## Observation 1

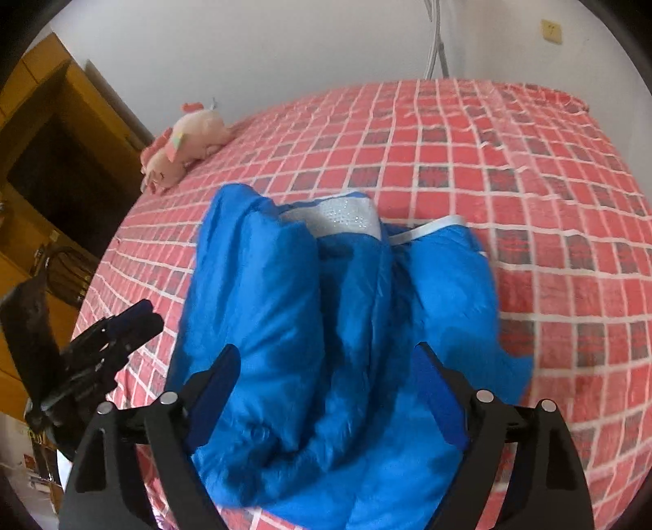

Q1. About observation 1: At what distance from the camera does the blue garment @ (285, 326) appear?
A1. ~14.1 cm

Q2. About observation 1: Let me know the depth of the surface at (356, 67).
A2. ~70.0 cm

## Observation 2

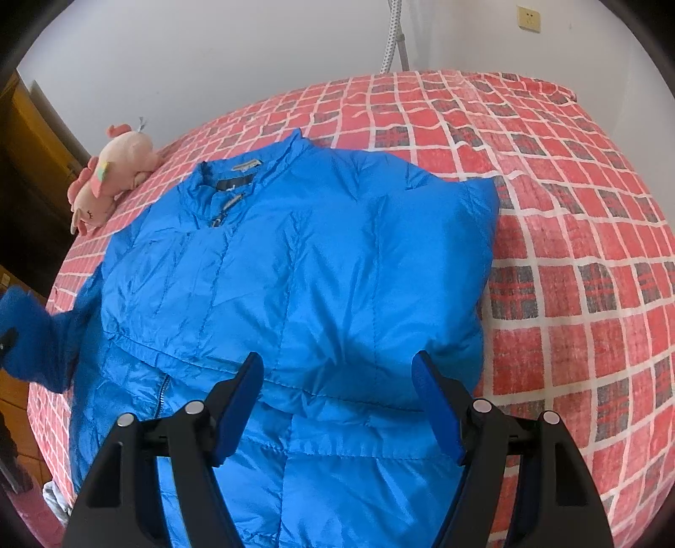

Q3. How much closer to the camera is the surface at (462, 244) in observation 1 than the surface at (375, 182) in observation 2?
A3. 3.8 cm

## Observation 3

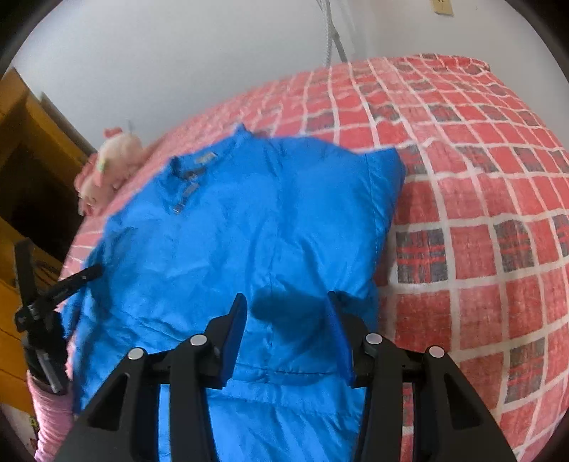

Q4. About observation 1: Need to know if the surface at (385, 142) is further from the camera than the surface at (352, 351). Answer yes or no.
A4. yes

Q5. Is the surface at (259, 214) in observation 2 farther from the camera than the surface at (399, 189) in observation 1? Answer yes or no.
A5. no

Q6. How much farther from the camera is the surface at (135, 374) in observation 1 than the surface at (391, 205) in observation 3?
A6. 16.9 cm

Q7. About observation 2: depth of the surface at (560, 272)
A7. ~14.8 cm

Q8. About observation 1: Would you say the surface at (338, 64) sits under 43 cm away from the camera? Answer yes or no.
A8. no

